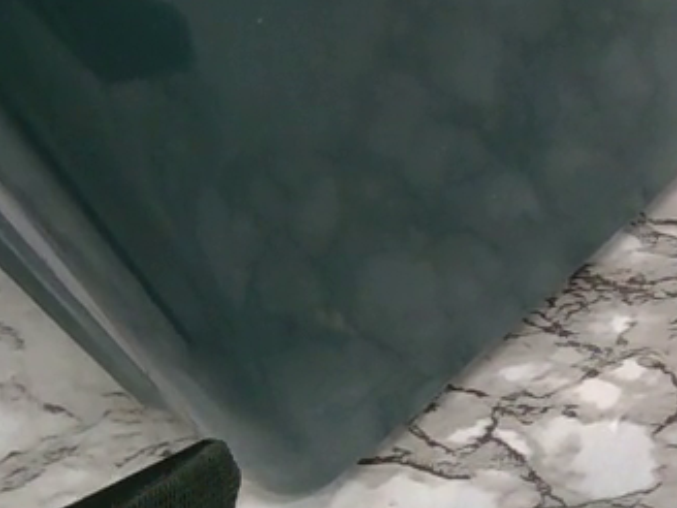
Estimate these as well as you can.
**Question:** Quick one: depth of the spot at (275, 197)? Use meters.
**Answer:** It's 0.148 m away.

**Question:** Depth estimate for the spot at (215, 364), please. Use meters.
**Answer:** I'd say 0.163 m.

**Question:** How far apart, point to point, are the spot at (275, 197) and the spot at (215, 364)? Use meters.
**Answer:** I'd say 0.034 m.

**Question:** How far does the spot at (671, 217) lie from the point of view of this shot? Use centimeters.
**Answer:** I'd say 24.8 cm.

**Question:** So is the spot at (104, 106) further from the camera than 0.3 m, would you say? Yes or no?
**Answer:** No.

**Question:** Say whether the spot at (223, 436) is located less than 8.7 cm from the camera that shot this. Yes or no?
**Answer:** No.

